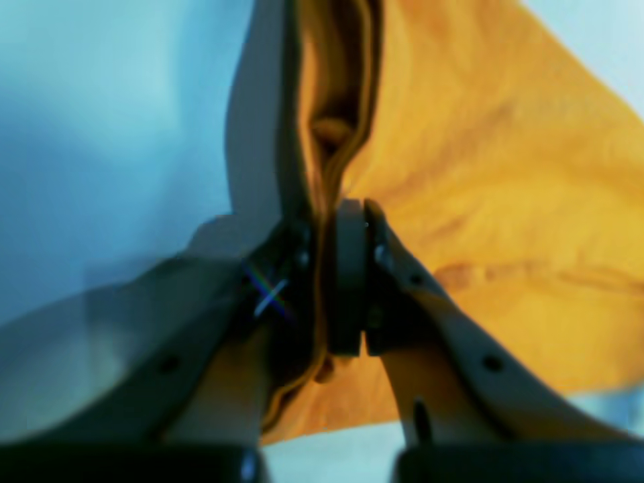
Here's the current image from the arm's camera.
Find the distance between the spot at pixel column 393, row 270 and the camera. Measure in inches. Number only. 3.5
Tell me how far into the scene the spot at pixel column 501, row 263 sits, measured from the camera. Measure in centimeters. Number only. 17.3
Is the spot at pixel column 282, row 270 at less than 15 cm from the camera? Yes
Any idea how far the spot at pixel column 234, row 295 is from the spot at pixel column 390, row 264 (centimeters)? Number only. 3.8
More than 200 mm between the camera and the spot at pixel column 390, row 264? No
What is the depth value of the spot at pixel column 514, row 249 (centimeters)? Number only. 17.6
